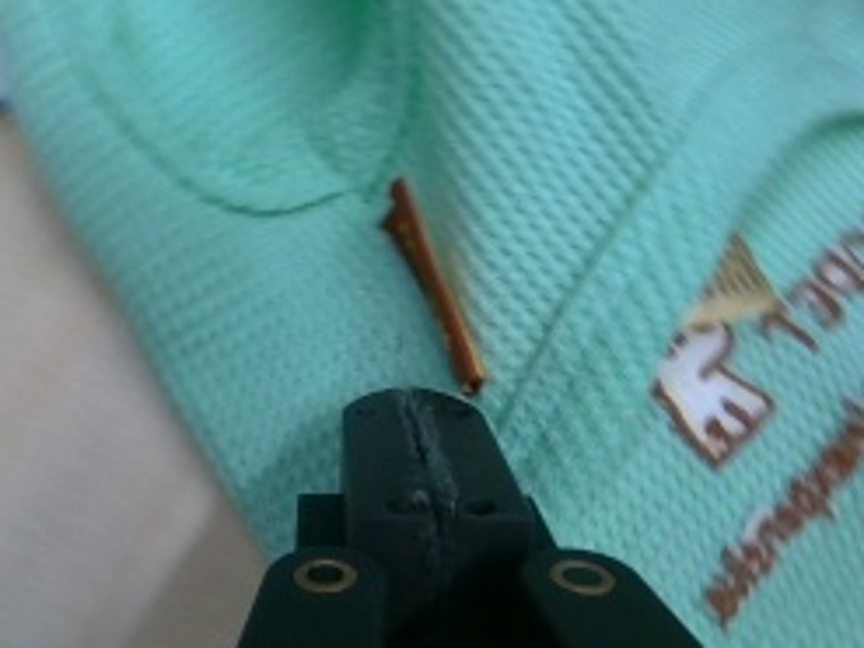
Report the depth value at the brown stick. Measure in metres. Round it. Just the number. 0.12
